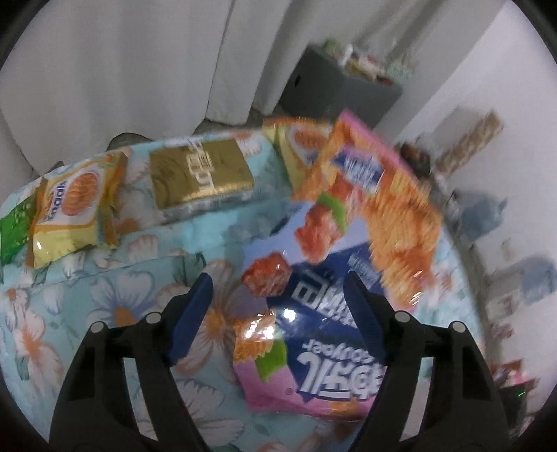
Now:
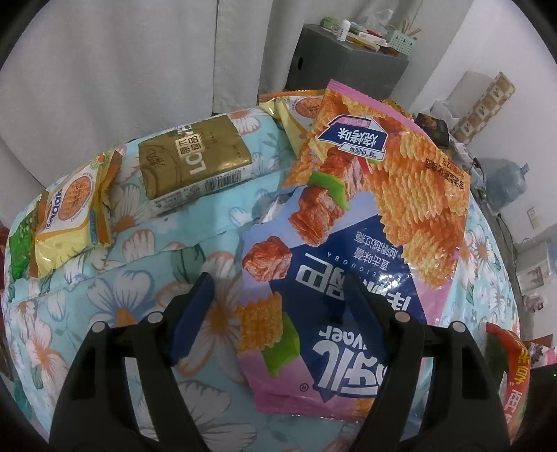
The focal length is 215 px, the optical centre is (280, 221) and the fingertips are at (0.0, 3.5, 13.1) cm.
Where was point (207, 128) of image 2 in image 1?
[216, 149]
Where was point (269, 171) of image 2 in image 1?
[266, 196]
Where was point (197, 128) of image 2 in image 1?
[208, 147]
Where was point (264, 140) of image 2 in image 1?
[263, 165]
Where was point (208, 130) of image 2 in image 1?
[217, 150]
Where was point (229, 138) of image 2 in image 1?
[235, 161]
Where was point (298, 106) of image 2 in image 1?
[296, 136]
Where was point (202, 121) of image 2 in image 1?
[212, 142]
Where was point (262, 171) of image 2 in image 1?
[260, 195]
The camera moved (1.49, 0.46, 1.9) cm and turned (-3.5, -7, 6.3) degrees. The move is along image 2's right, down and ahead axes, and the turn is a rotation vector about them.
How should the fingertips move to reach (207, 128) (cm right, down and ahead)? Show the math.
Same point in image 1: (216, 149)
Lens distortion: too large to triangulate
Estimated depth ≈ 13.7 cm
Right of the camera ≈ -5.2 cm
Down from the camera ≈ -6.7 cm
Offset = (right, down, depth) − fingertips = (-5.2, -6.7, 13.7) − (0.0, 3.5, 13.1) = (-5.2, -10.2, 0.6) cm
Between the fingers? no
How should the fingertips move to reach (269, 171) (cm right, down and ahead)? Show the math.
Same point in image 1: (266, 196)
Lens distortion: small
Corrected for the turn = (266, 196) rotated by (3.5, 7, -6.3) degrees = (289, 183)
Disparity in x = 289 − 269 = 20 px
Pixels from centre = 289 − 280 = 9 px
Depth = (focal length × move right − pixels from centre × move ahead) ÷ disparity = (215 × 1.49 − 9 × 1.9) ÷ 20 = (320.35 − 17.1) ÷ 20 = 303.25 ÷ 20 = 15.2 cm
Right of the camera ≈ -0.8 cm
Down from the camera ≈ -3.7 cm
Offset = (right, down, depth) − fingertips = (-0.8, -3.7, 15.2) − (0.0, 3.5, 13.1) = (-0.8, -7.2, 2.1) cm
Between the fingers? no
